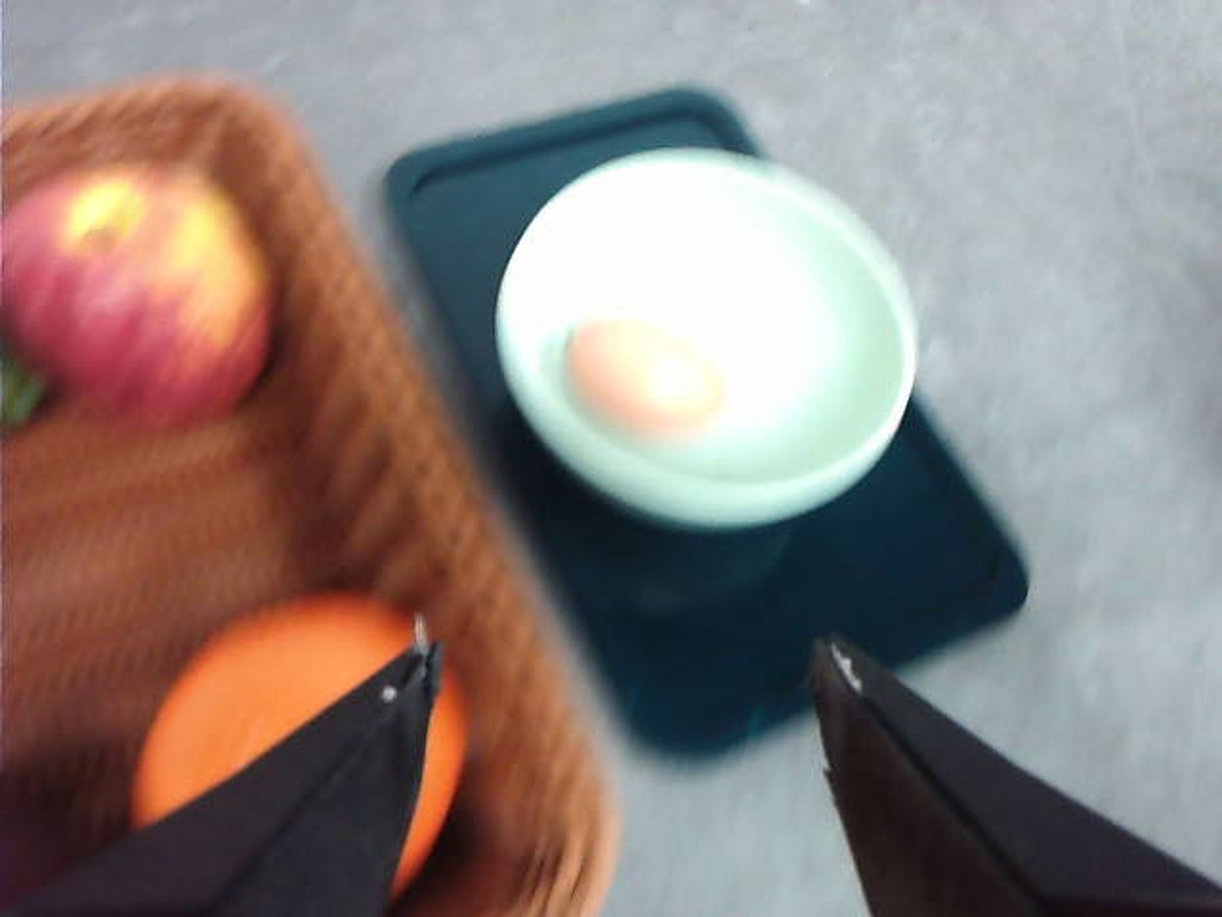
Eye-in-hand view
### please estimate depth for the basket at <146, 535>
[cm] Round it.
28 cm

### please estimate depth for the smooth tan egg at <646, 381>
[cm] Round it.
33 cm

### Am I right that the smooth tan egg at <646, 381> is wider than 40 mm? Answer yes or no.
Yes

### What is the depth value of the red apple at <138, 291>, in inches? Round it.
9 in

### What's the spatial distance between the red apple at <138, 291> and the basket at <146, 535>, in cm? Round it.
8 cm

